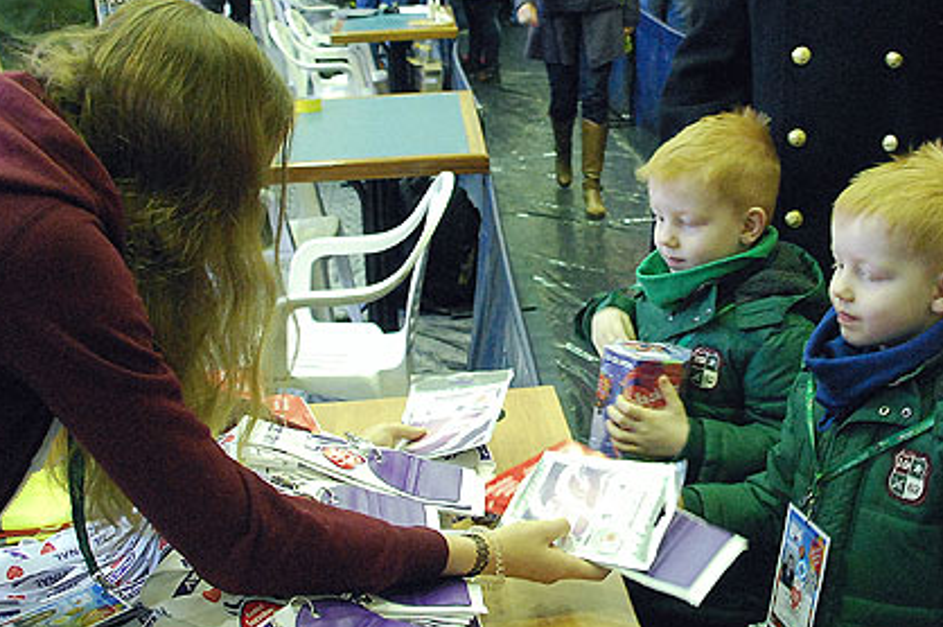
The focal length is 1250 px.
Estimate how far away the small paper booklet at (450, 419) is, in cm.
182.4
